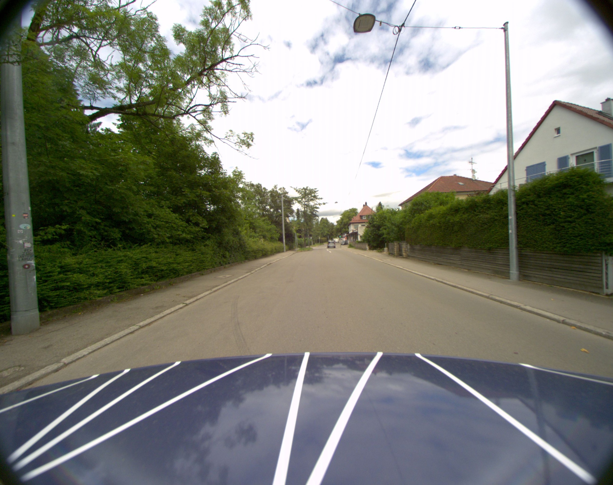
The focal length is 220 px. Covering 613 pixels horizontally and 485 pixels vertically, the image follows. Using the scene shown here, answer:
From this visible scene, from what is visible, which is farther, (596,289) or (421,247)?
(421,247)

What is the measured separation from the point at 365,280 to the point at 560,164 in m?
17.0

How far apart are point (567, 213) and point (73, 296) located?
1235cm

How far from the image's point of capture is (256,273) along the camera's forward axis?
11.9 meters

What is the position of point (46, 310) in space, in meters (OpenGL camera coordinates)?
(-5.67, -1.42, -4.67)

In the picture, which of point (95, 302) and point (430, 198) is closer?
point (95, 302)

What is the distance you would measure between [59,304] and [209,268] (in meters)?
6.52

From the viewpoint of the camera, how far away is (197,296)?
22.7ft

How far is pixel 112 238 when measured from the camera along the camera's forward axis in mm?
6535

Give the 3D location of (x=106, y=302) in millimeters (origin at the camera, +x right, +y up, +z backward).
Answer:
(-5417, -1529, -5780)

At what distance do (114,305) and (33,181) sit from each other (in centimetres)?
336

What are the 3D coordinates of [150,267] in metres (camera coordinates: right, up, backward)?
(-5.12, -0.74, -7.01)

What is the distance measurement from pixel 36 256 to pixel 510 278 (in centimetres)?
1293

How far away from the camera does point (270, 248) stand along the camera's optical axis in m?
25.0

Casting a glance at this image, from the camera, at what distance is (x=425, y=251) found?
13.1 m

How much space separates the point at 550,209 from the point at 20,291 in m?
12.0

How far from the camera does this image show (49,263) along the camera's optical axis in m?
4.88

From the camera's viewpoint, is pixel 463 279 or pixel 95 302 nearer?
pixel 95 302

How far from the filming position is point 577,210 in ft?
17.4

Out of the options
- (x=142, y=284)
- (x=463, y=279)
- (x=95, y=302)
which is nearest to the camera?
(x=95, y=302)

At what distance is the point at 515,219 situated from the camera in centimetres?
678

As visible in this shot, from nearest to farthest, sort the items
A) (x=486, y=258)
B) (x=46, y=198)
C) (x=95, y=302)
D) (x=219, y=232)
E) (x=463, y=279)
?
1. (x=46, y=198)
2. (x=95, y=302)
3. (x=463, y=279)
4. (x=486, y=258)
5. (x=219, y=232)

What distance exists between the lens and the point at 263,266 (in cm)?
1465
